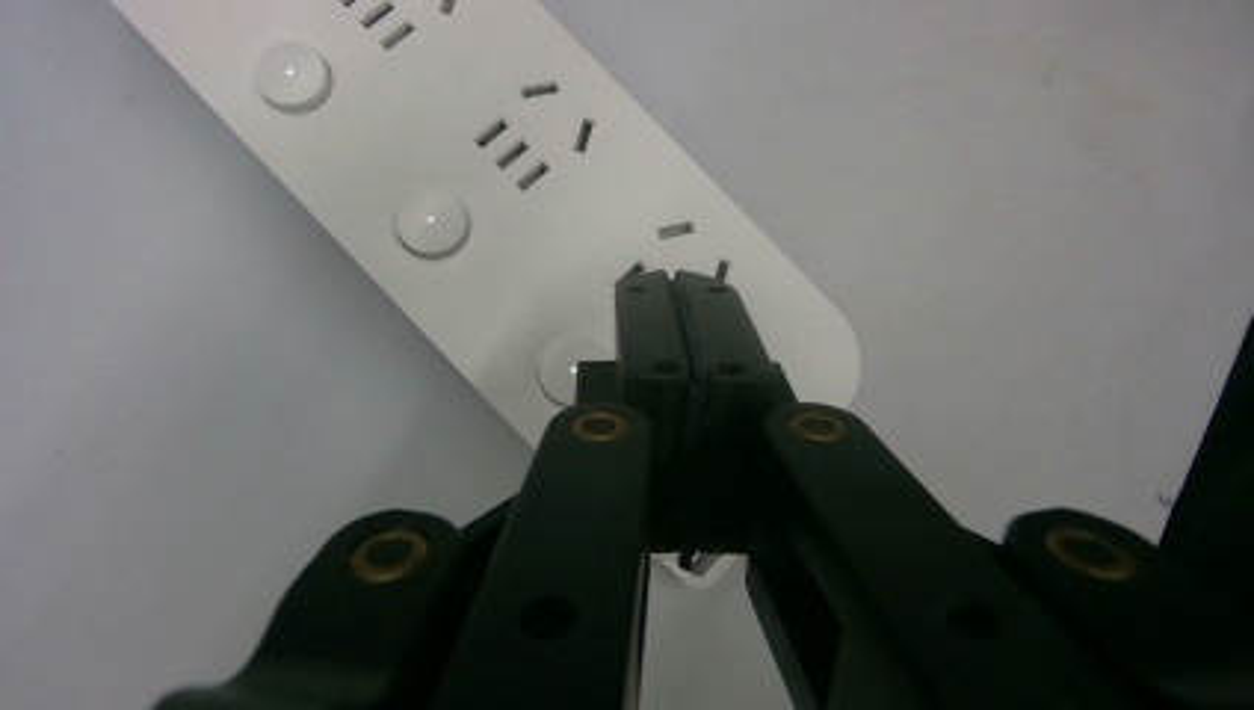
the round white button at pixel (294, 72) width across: 0.015 meters
